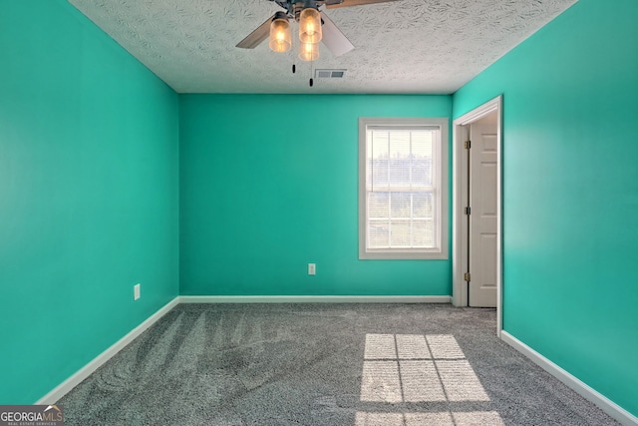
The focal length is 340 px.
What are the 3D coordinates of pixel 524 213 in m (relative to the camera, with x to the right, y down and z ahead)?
(1.60, 0.00, 2.62)

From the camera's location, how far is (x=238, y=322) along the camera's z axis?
333cm

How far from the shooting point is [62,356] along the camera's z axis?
206 centimetres

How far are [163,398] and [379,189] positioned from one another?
2.95m

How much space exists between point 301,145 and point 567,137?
256 cm

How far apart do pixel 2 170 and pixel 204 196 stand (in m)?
2.34

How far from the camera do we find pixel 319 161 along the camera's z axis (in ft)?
13.0

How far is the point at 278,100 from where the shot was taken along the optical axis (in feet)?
13.0

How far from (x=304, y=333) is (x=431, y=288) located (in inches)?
68.8

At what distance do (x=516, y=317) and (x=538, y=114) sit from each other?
5.22 feet

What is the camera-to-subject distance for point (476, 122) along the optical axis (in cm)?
374

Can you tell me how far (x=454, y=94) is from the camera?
3904mm

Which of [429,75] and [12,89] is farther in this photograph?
[429,75]

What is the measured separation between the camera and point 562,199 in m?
2.23

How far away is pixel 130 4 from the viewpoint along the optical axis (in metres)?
2.14

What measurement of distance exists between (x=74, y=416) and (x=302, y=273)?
8.14ft

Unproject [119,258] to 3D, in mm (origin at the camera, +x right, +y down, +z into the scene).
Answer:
(-1620, 372, 2738)

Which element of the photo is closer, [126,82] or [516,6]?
[516,6]

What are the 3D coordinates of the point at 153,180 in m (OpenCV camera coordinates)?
(-1.65, -0.33, 3.35)

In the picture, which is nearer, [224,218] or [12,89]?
[12,89]

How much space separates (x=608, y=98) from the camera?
74.5 inches

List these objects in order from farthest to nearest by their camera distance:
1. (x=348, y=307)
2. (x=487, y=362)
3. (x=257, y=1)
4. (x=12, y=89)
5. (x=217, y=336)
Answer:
(x=348, y=307)
(x=217, y=336)
(x=487, y=362)
(x=257, y=1)
(x=12, y=89)

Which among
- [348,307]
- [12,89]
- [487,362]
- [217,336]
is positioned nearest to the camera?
[12,89]
